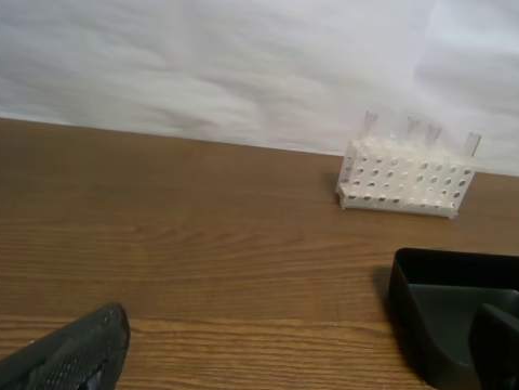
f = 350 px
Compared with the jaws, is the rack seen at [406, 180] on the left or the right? Right for the rack seen at [406, 180].
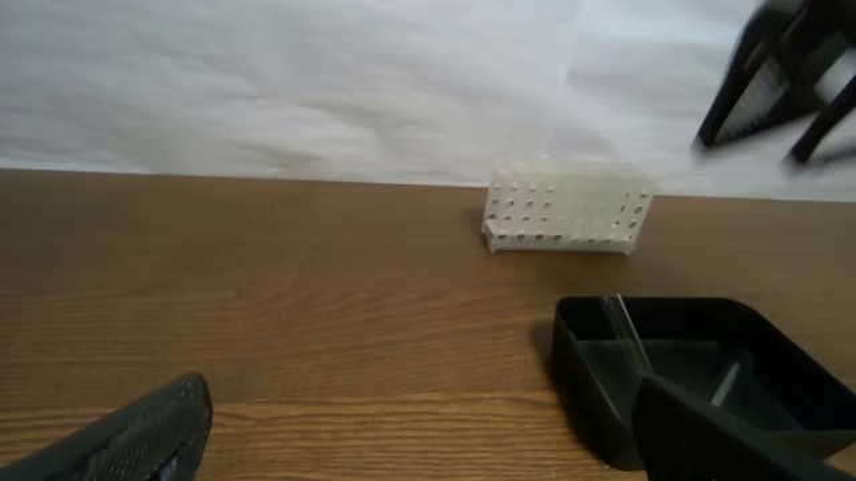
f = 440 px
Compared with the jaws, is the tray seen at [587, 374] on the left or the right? Right for the tray seen at [587, 374].
